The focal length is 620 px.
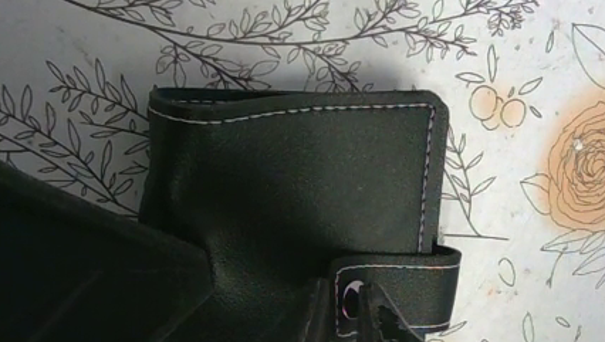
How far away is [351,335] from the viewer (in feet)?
0.50

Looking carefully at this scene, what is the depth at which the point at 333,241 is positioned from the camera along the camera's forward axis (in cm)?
14.8

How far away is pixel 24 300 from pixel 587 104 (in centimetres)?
15.7

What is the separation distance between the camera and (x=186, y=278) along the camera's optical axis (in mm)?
134

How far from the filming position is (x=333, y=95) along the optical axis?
13.9cm

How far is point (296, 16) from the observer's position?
14.9 cm

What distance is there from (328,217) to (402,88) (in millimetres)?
41

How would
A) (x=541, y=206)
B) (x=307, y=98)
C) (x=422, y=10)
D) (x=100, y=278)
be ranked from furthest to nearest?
(x=541, y=206) → (x=422, y=10) → (x=307, y=98) → (x=100, y=278)

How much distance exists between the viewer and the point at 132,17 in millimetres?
140

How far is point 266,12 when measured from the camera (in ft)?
0.48

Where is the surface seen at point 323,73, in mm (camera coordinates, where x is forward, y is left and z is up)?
(154, -5, 24)

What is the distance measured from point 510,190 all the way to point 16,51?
13.3 cm

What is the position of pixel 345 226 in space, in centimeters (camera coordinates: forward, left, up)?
(14.8, -1.1, -1.3)

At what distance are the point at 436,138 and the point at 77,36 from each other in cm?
8.5

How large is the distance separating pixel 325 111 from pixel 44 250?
0.07m

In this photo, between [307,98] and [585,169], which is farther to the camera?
[585,169]

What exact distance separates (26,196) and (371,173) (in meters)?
0.08

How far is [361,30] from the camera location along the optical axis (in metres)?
0.15

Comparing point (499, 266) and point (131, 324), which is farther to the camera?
point (499, 266)

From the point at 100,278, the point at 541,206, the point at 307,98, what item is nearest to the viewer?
the point at 100,278

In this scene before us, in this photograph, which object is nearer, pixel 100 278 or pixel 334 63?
pixel 100 278

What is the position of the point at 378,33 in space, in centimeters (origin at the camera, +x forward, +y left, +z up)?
(15.6, -1.9, 3.4)

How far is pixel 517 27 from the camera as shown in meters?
0.17
